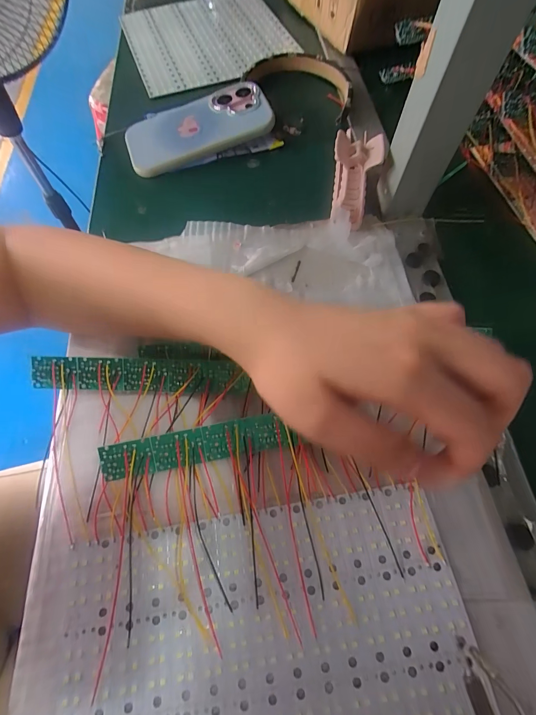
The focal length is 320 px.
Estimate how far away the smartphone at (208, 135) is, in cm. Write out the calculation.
Edge pixels: (129, 157), (268, 103)
Physical size across the view ≈ 17.2 cm
Apparent size = √((268 − 129)² + (157 − 103)²) = 149 px
Depth = focal length × physical size / apparent size = 320 × 17.2 / 149 = 36.9 cm
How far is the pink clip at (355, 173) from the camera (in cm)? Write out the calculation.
Edge pixels: (365, 133), (353, 230)
Physical size across the view ≈ 9.5 cm
Apparent size = √((365 − 353)² + (230 − 133)²) = 98 px
Depth = focal length × physical size / apparent size = 320 × 9.5 / 98 = 31.0 cm
